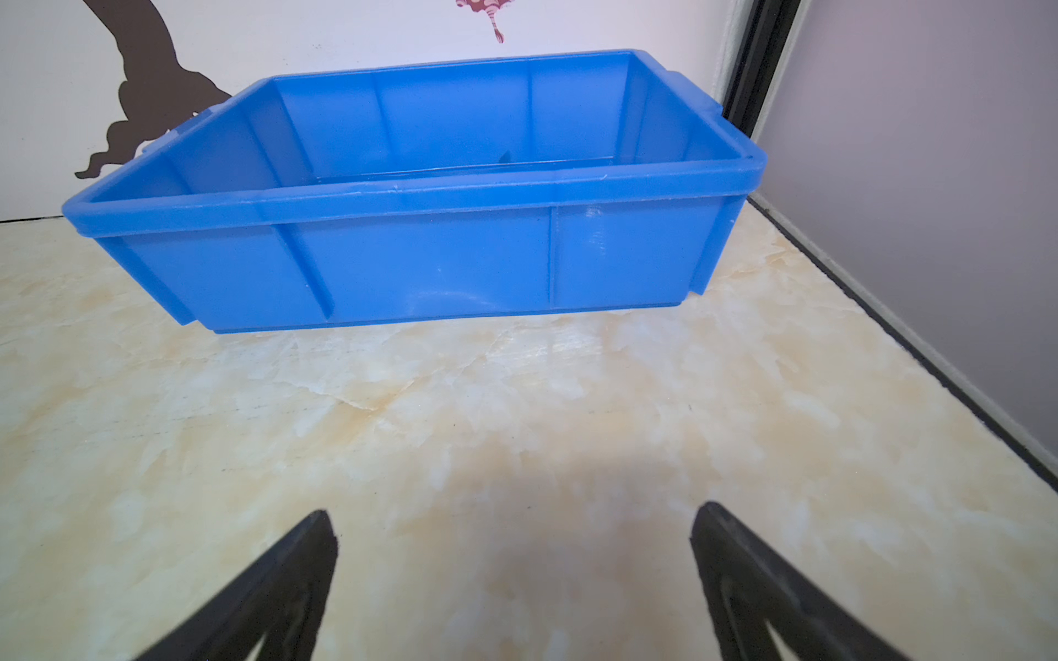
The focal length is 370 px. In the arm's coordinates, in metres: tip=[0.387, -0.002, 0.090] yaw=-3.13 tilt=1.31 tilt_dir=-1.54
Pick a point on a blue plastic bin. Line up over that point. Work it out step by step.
Blue plastic bin: pixel (530, 184)
Where the gripper would land: (523, 609)
Gap right in the picture ≈ 0.011 m
Gap up in the picture ≈ 0.139 m
Picture right, in the arm's axes = (cos(yaw), sin(yaw)) = (cos(-3.13), sin(-3.13)) = (-1.000, -0.012)
Picture up, in the arm's axes = (-sin(yaw), cos(yaw)) = (0.012, -1.000)
Move = gap right × picture right + gap up × picture up = 0.011 × (-1.000, -0.012) + 0.139 × (0.012, -1.000) = (-0.009, -0.139) m
Target = tip + move = (0.387, -0.002) + (-0.009, -0.139) = (0.378, -0.141) m
Distance to move = √((-0.009)² + (-0.139)²) = 0.139 m
Already lined up (within 0.02 m)? 0.139 ≥ 0.02, so no
